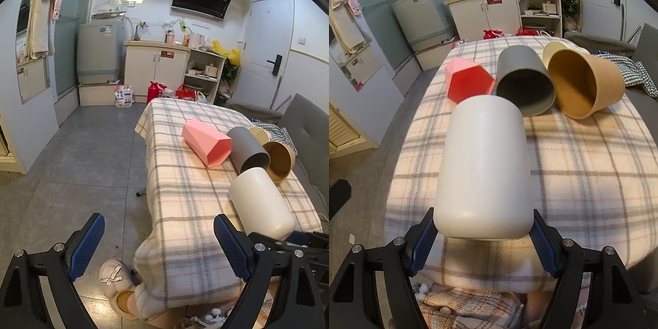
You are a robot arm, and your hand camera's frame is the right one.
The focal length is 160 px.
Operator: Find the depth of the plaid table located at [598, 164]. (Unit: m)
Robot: 0.145m
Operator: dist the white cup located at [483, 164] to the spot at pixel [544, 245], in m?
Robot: 0.059m
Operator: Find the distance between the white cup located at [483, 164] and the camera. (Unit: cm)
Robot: 9.0cm
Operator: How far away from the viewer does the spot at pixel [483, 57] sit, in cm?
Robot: 31.1cm
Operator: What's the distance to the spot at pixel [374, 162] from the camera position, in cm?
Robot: 91.3cm
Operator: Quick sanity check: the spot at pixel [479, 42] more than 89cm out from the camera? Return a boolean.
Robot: false
